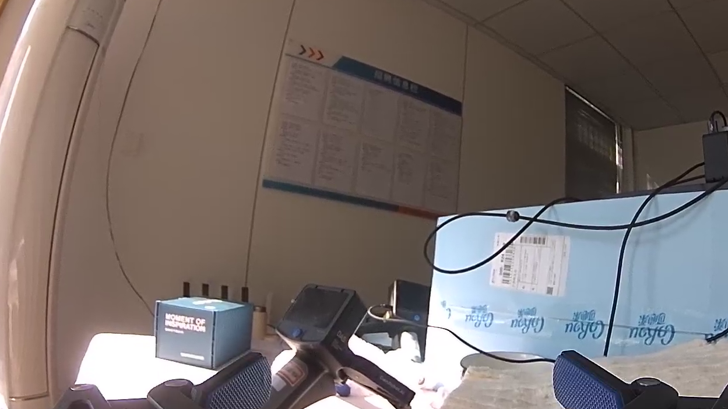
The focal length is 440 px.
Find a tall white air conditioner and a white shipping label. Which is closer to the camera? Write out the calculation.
Tall white air conditioner: pixel (44, 175), depth ≈ 95.1 cm
White shipping label: pixel (529, 264), depth ≈ 54.5 cm
Compare the depths: 54.5 < 95.1
Closer: white shipping label
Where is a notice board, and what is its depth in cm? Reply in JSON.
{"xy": [365, 133], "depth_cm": 222.1}
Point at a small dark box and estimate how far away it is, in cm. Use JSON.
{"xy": [203, 332], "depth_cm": 61.0}
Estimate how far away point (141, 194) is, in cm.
153.0
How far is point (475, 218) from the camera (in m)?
0.605
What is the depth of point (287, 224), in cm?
195.8
